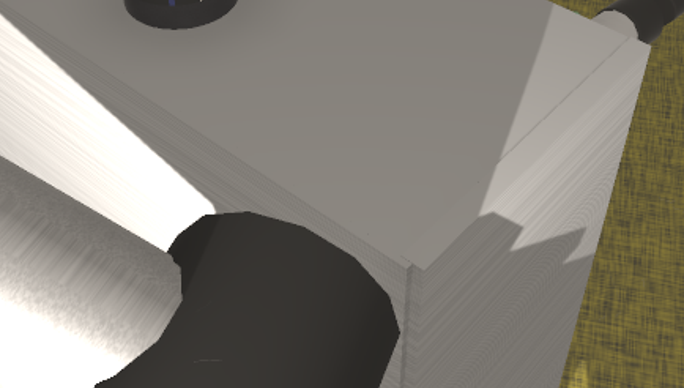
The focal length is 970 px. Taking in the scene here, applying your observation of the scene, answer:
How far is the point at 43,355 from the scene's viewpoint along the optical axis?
30.4 centimetres

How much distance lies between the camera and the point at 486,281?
1.488 ft

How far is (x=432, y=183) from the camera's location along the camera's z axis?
41.6cm

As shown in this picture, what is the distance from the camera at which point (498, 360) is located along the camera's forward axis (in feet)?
1.774

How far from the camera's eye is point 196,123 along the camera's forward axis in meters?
0.443

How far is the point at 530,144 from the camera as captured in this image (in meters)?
0.431
